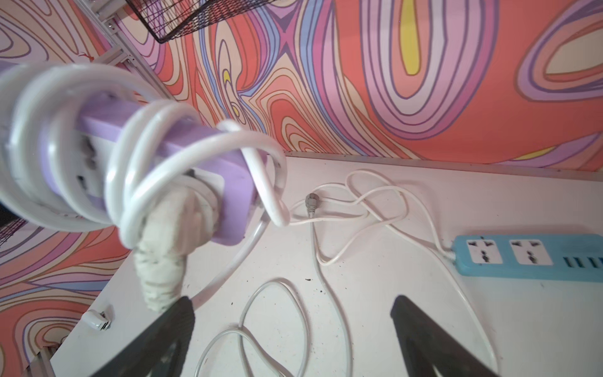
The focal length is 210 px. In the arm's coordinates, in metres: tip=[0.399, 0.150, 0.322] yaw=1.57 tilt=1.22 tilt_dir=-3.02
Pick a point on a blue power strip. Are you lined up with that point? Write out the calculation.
Blue power strip: at (520, 255)
Spot straight below the gripper: (360, 369)
Offset right in the image ≈ 0.247 m
Offset up in the image ≈ 0.112 m
Image right, in the arm's axes = (cos(yaw), sin(yaw)) = (cos(1.57), sin(1.57)) = (0.001, 1.000)
Image up, in the arm's axes = (-sin(yaw), cos(yaw)) = (-1.000, 0.001)
Move = offset right * image right + offset up * image up = 0.247 * (0.001, 1.000) + 0.112 * (-1.000, 0.001) = (-0.112, 0.247) m
Target = tip + move = (0.399, 0.150) + (-0.112, 0.247) = (0.287, 0.397) m
Length of the move = sqrt((-0.112)^2 + 0.247^2) = 0.271 m
Lined up (within 0.02 m)? 0.271 >= 0.02, so no
